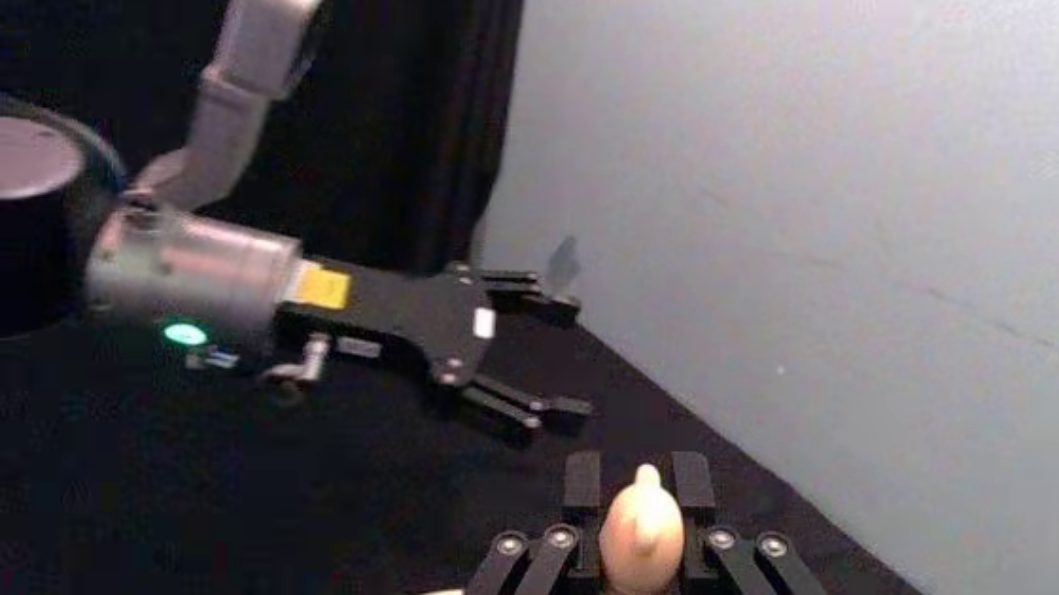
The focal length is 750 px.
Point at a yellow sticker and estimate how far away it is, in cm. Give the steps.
Location: (322, 288)
Endpoints: (300, 282), (348, 292)
Apparent span = √((348 - 300)² + (292 - 282)²) = 49 px
Real span ≈ 2.2 cm
Distance = focal length × real span / apparent span = 750 × 2.2 / 49 = 33.7 cm
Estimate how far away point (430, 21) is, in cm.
96.5
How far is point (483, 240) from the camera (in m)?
1.030
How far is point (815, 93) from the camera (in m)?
0.568
